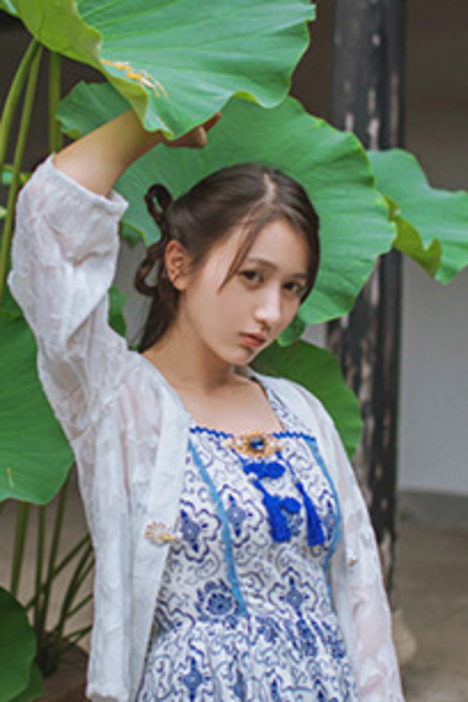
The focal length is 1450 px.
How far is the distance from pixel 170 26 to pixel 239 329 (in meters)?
0.37

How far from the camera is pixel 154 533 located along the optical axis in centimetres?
133

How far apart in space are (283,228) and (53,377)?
258 mm

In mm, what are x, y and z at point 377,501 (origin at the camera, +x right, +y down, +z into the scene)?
(269, 283, 2735)

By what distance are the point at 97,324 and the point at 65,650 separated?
0.88 metres

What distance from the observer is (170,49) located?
1.50 m

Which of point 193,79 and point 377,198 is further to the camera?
point 377,198

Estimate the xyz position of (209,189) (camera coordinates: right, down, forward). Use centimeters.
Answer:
(-2, -16, 141)

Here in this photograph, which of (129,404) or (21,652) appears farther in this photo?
(21,652)

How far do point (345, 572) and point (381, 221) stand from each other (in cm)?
54

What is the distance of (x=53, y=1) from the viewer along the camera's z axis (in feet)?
4.47

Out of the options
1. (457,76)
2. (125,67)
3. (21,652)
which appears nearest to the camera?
(125,67)

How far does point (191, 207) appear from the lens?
1.41 m

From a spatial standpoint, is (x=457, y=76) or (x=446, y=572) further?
(x=457, y=76)

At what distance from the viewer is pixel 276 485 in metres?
1.40

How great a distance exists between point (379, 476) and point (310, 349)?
844 mm

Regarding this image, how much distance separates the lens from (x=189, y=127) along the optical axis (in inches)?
52.3

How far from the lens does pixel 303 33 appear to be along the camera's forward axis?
4.94ft

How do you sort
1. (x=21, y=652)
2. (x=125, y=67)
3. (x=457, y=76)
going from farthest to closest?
(x=457, y=76)
(x=21, y=652)
(x=125, y=67)

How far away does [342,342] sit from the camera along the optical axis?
8.91ft

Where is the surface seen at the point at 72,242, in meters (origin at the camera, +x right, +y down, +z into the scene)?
(-0.14, -0.10, 1.27)

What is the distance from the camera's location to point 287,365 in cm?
198

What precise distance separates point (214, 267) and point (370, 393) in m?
1.39
